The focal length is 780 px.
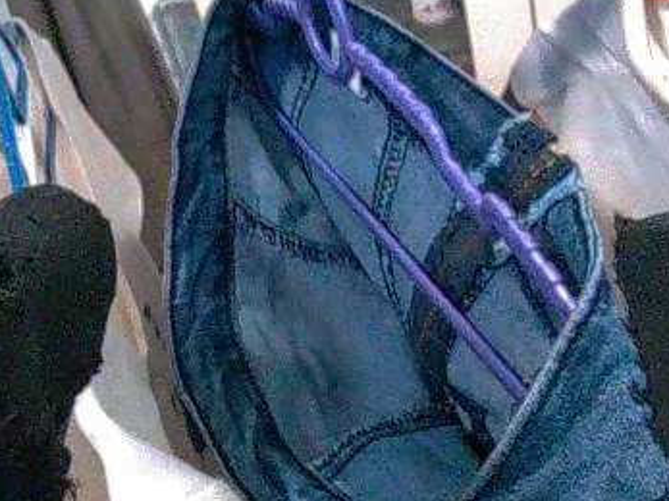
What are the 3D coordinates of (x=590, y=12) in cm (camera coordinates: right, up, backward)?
(10.2, 9.5, -30.2)

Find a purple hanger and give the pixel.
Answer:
[355,72]

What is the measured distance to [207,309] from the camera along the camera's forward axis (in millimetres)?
347

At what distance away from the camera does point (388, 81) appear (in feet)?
0.87

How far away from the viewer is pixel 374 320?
34.9 cm

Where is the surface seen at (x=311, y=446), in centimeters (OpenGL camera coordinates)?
(-1.0, -8.0, -33.3)

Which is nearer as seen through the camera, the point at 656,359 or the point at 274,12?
the point at 656,359

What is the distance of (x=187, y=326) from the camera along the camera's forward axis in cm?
33.6

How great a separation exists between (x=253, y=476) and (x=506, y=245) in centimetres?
13.4

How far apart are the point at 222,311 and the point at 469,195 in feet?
0.47

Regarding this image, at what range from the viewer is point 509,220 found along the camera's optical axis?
24.0 cm

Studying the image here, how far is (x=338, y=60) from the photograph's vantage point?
0.925ft

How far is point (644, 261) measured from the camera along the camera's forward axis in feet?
0.34

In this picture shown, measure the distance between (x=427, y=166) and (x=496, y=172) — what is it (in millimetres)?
38

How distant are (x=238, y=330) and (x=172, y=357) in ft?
0.12

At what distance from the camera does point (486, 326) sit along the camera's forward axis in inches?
11.15

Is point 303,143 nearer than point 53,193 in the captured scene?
No

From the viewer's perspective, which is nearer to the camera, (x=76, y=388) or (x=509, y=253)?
(x=76, y=388)
